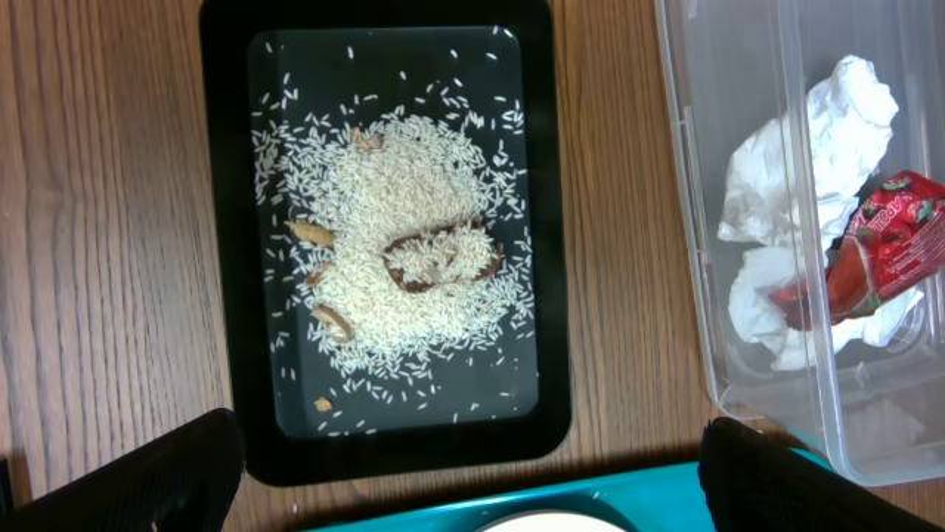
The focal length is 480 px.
The red wrapper sits 0.301 m from the camera.
With respect to the gripper tips, the lateral displacement of the red wrapper is 0.265 m right.
